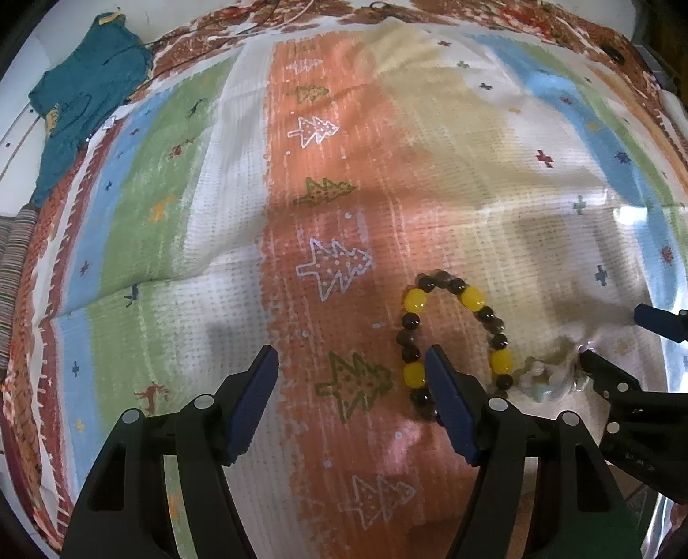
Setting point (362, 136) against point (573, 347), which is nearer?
point (573, 347)

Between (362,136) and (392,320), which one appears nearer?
(392,320)

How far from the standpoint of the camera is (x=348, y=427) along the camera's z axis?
0.126m

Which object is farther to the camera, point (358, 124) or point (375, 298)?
point (358, 124)

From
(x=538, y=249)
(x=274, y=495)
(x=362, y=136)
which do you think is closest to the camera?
(x=274, y=495)

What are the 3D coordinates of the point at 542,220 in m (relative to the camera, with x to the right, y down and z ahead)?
(0.138, -0.042, 0.149)

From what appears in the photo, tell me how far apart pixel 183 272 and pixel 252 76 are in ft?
0.871

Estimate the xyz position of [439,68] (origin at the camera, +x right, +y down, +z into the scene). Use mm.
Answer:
(107, -241, 226)

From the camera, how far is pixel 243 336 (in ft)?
0.481

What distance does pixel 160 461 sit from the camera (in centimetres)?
5.6

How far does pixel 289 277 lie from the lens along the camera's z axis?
0.153 meters

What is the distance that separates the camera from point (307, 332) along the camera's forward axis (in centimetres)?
14.6

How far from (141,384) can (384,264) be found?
0.607 ft

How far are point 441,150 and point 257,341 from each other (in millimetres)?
185

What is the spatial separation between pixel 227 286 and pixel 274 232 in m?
0.043

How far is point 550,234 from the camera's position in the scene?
146mm

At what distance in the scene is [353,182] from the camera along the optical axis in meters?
0.182

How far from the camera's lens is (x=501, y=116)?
188mm

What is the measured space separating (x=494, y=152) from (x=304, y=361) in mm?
205

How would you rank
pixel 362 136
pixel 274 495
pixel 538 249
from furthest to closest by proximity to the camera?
pixel 362 136, pixel 538 249, pixel 274 495

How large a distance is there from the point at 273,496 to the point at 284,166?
0.221 m

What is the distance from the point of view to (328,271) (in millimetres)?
153

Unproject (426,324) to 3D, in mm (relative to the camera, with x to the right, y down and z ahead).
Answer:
(45, 25, 143)
